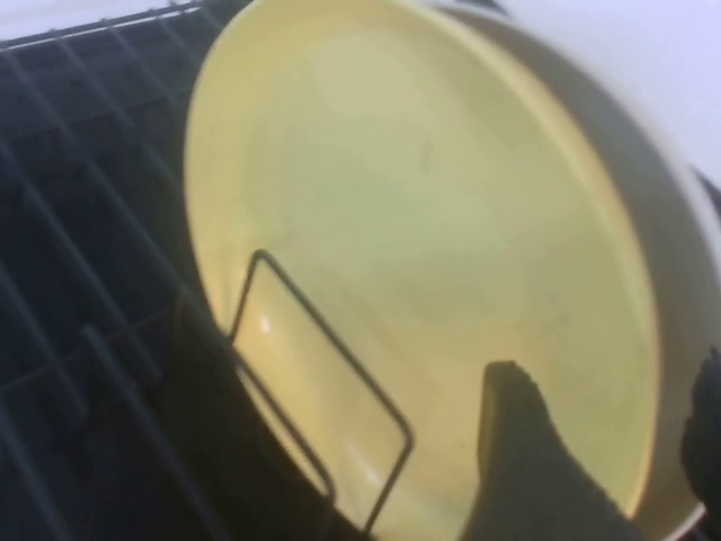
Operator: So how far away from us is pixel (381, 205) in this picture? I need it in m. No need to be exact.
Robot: Close to 0.21 m.
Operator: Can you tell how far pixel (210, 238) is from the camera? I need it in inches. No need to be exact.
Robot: Around 11 in.
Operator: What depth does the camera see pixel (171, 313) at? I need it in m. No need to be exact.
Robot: Around 0.30 m.
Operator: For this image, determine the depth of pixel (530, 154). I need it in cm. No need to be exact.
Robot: Its depth is about 16 cm.
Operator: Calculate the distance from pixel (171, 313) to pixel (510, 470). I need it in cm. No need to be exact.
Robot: They're about 24 cm apart.
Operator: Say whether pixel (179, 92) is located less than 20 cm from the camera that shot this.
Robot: No.
